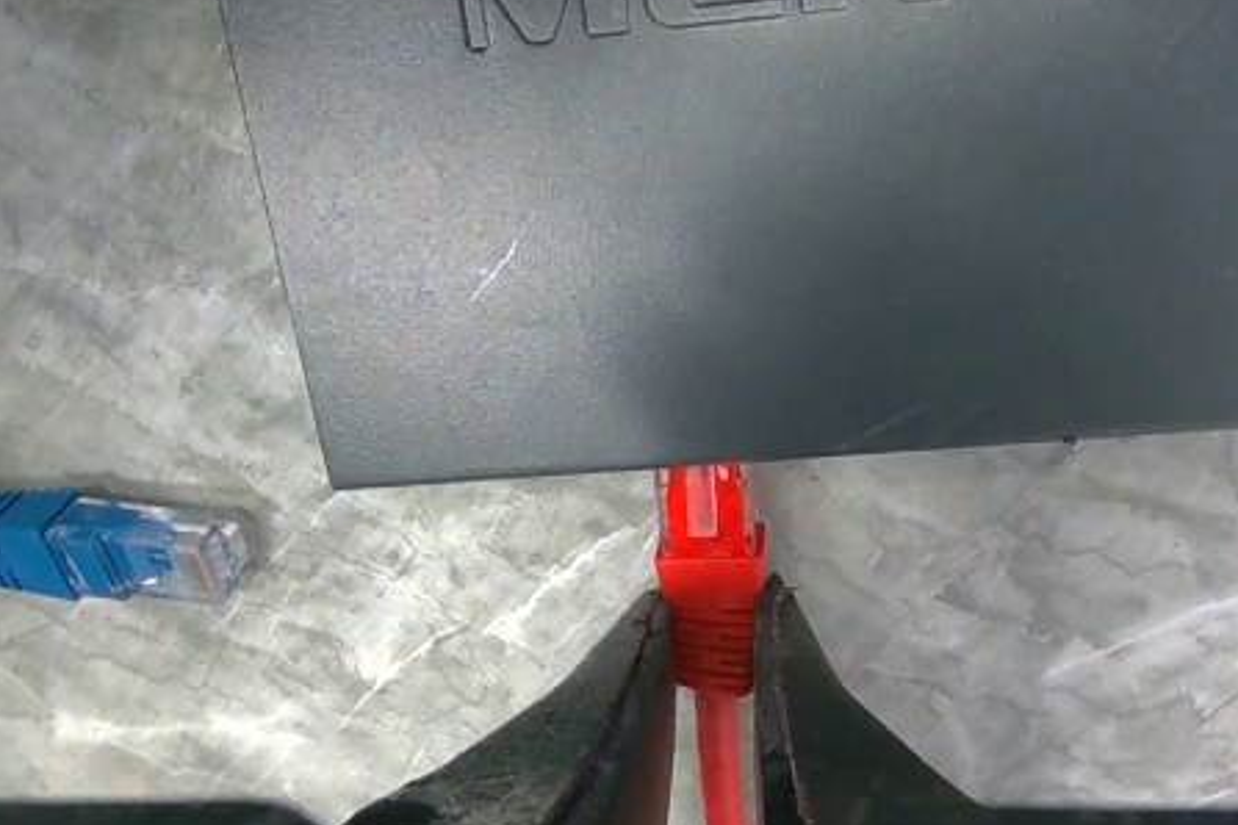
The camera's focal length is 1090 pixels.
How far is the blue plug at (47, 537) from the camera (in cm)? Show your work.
True size ≈ 1.4 cm
Endpoints: (46, 596), (49, 491)
Size in pixels = √((49 - 46)² + (596 - 491)²) = 105 px
Depth = focal length · true size / size in pixels = 1090 · 1.4 / 105 = 14.5 cm
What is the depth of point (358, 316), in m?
0.12
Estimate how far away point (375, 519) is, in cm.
15.2
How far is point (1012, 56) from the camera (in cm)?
10.2
